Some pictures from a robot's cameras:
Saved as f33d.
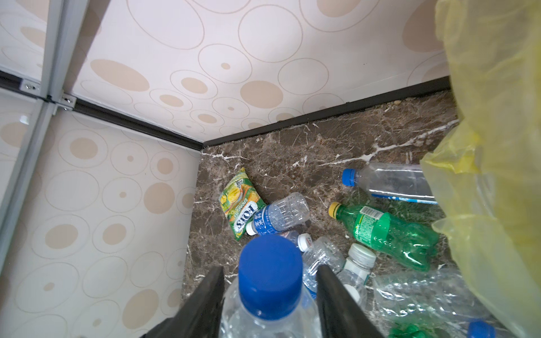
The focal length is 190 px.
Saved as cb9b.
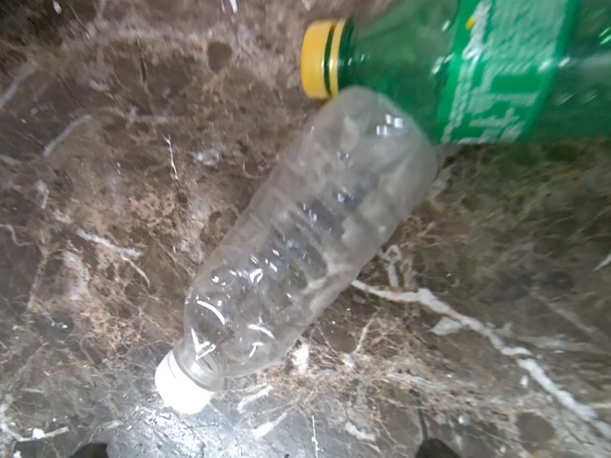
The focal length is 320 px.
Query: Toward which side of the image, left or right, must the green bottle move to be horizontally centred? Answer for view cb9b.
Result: left
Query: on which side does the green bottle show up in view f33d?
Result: right
